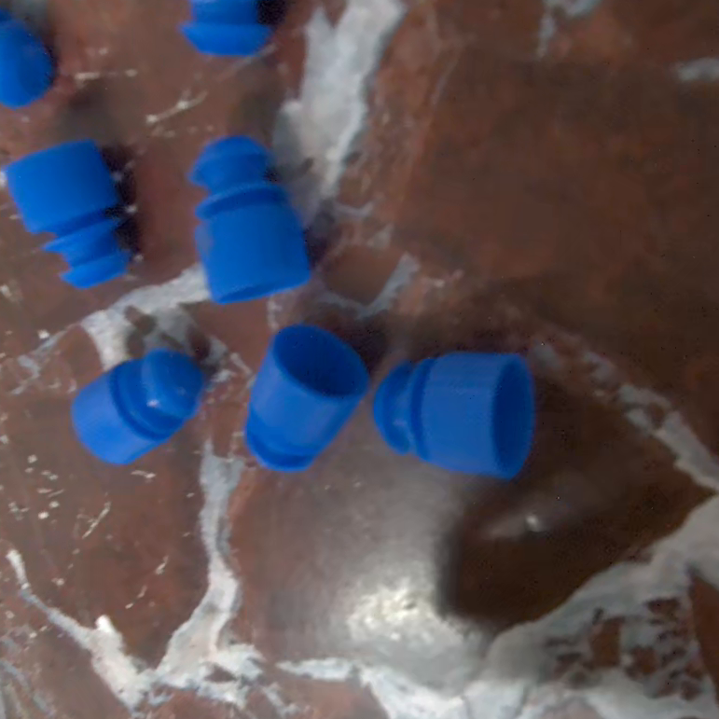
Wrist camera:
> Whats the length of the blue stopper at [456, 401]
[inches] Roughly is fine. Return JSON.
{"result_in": 1}
